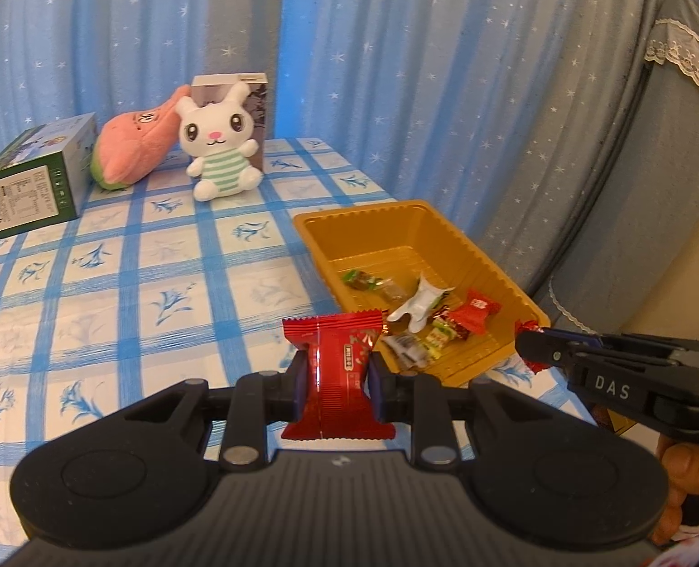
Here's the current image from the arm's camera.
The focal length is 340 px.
Along the camera's viewing axis, the surface at x=118, y=233 is 0.417 metres out.
The surface at x=321, y=429 lies at a distance from the surface at x=485, y=339 of about 0.314 metres.
Measured in 3D, the distance from the surface at x=624, y=374 to the surface at x=280, y=483 is 0.135 metres.
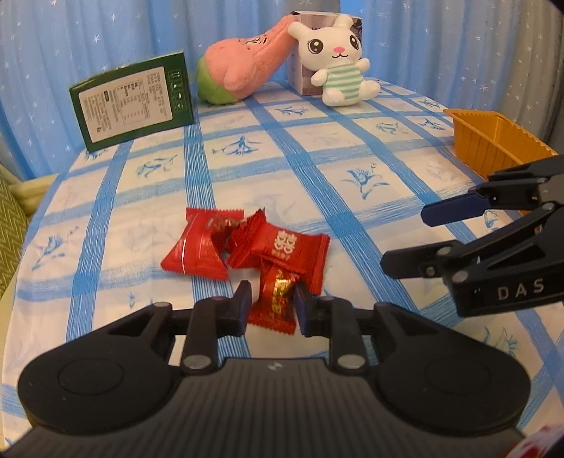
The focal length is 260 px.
Along the camera's viewing axis, the surface at x=404, y=170 is 0.286 metres out.
The surface at x=500, y=206 lies at a distance from the surface at x=127, y=214 of about 0.322 metres.
Measured in 3D, the distance from the surface at x=237, y=309 to the surface at x=404, y=170 is 0.272 metres.
